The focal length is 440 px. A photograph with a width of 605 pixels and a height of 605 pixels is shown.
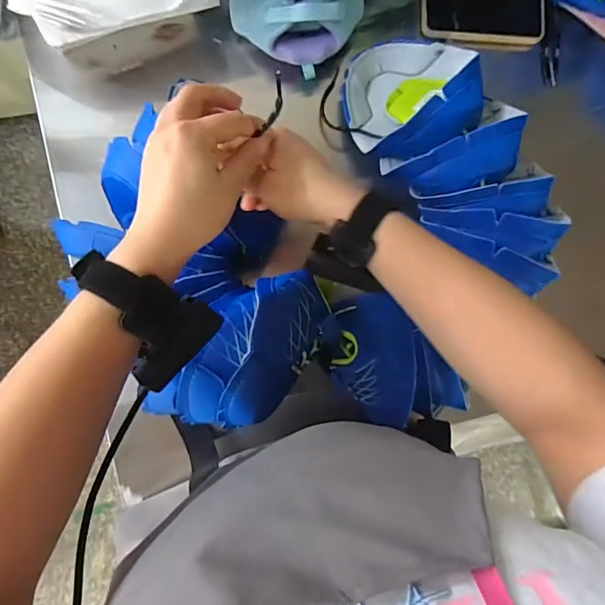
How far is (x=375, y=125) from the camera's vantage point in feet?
1.765

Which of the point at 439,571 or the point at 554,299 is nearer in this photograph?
the point at 439,571

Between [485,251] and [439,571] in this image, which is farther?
[485,251]

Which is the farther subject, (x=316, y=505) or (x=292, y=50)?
(x=292, y=50)

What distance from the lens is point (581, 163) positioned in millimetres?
968

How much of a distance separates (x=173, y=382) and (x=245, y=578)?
243 mm

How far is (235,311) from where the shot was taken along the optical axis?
37.9 centimetres

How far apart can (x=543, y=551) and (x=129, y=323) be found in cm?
23.2

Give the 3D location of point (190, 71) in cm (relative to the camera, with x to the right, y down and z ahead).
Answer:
(-14.9, -30.7, 58.1)

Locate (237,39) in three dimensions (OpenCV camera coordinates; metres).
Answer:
(-0.082, -0.334, 0.553)

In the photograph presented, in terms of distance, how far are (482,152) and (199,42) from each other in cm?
38.7

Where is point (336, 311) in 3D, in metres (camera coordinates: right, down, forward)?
(0.033, 0.009, 0.427)

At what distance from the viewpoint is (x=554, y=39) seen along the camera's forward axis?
0.574m

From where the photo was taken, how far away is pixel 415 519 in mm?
196

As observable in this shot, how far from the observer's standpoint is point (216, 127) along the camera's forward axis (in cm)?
28.0

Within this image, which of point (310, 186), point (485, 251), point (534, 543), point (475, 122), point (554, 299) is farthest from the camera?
point (554, 299)

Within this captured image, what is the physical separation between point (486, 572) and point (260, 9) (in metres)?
0.578

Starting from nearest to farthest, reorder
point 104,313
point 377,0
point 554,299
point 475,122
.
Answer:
1. point 104,313
2. point 475,122
3. point 377,0
4. point 554,299

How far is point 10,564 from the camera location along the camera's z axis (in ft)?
0.721

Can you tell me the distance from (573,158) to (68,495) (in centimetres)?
112.8

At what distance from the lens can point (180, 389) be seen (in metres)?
0.392

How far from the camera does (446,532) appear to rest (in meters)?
0.190

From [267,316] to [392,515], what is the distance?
19.6cm
